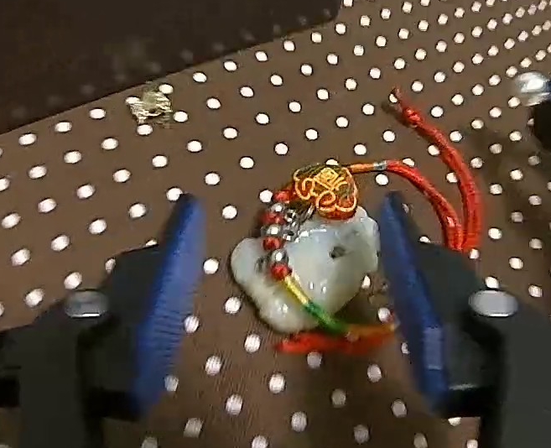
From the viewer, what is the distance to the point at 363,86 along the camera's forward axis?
0.17 metres

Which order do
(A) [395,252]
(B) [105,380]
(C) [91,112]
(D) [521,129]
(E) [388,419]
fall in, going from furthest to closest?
(D) [521,129], (C) [91,112], (E) [388,419], (A) [395,252], (B) [105,380]

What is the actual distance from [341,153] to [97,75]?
78 millimetres

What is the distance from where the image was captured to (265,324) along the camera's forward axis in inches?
5.27

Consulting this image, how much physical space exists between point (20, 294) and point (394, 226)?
94mm

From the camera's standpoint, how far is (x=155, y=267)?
0.10m

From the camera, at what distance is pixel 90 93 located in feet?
0.48

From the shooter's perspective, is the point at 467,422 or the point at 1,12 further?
the point at 467,422

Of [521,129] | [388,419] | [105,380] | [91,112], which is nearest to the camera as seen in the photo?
[105,380]

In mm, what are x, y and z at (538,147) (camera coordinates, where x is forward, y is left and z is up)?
(176, -98, 24)

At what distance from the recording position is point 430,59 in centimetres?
18.5

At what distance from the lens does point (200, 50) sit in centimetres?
15.9

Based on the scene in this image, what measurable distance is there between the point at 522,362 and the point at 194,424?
3.19 inches

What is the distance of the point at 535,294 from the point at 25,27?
0.17 m

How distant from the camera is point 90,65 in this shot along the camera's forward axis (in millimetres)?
137

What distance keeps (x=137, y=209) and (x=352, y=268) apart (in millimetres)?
60

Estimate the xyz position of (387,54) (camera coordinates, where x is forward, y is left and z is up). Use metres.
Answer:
(0.182, -0.042, 0.062)

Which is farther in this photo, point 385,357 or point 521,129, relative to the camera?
point 521,129

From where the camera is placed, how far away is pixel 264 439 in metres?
0.12

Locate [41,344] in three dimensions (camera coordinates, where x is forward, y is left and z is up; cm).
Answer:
(7.4, 3.5, -2.1)

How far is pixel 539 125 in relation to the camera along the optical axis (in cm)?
14.4

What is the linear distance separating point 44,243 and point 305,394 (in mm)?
78

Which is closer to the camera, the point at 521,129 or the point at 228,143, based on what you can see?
the point at 228,143
